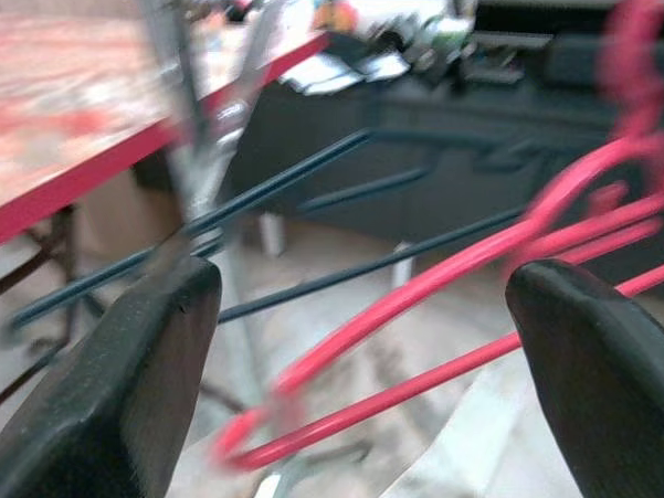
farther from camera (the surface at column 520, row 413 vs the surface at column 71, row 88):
The surface at column 520, row 413.
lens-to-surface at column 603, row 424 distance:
7.0 cm.
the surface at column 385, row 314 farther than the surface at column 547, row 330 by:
9.4 cm.
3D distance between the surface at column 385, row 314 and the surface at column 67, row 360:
13.2 cm.
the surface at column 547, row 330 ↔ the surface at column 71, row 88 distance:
55.6 cm.
